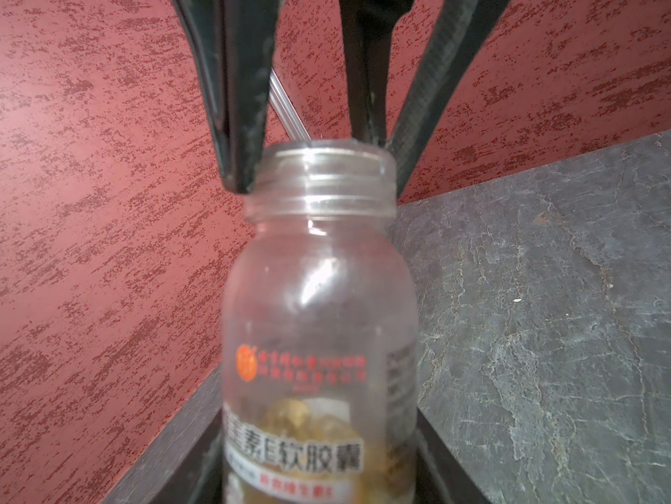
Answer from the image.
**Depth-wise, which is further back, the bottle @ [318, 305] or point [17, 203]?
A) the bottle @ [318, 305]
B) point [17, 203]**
B) point [17, 203]

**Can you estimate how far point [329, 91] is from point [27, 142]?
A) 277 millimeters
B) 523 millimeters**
B) 523 millimeters

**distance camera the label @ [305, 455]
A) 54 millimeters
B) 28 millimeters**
A) 54 millimeters

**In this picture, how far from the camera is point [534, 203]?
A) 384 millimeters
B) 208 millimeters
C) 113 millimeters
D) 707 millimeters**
A) 384 millimeters

